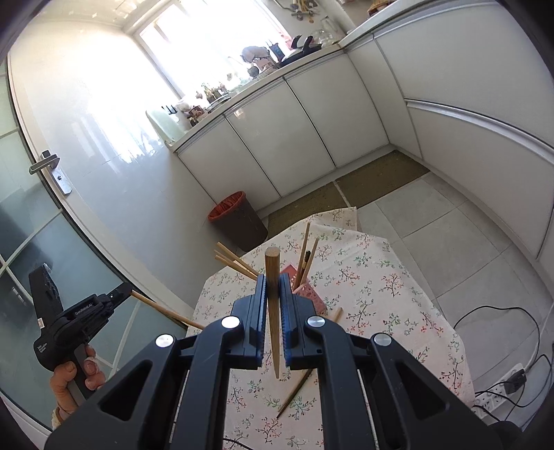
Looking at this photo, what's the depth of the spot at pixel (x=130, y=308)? about 18.7 in
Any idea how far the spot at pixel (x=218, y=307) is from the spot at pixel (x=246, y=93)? about 40.8 in
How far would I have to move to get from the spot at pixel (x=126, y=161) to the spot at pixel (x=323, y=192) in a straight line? about 43.9 in
